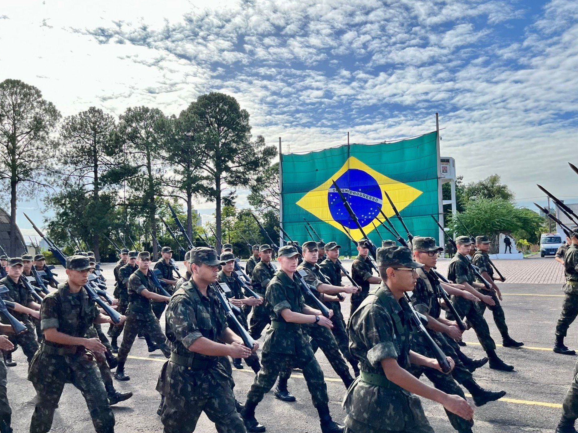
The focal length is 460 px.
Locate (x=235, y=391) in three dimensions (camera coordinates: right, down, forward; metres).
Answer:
(-0.76, 2.47, 6.49)

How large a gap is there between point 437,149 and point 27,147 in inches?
1296

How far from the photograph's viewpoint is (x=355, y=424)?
2.95m

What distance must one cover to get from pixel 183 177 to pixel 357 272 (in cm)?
3481

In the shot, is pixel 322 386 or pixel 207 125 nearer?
pixel 322 386

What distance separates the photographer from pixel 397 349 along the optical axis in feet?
9.74

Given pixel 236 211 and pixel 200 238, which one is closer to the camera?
pixel 200 238

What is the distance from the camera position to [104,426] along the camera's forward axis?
418 cm

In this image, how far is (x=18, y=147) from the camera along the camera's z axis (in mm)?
37792

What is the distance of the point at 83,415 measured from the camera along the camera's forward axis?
5723 millimetres

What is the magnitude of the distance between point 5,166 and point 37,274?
3317 cm

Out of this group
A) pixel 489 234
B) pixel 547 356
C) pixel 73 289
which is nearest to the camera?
pixel 73 289

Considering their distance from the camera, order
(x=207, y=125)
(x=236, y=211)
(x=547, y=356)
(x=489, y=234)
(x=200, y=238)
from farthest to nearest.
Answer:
(x=236, y=211) > (x=207, y=125) > (x=489, y=234) > (x=200, y=238) > (x=547, y=356)

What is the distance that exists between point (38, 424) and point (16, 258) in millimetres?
4224

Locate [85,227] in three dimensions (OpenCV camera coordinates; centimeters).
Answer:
(-1767, 95, 3995)

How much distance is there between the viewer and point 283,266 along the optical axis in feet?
17.9

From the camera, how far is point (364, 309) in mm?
3002

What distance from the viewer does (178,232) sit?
1373 inches

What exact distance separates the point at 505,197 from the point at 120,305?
245 ft

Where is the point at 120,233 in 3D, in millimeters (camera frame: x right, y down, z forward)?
(-14600, 1437, 39841)

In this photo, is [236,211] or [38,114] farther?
[236,211]

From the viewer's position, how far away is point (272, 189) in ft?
187

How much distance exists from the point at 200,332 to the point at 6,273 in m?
11.7
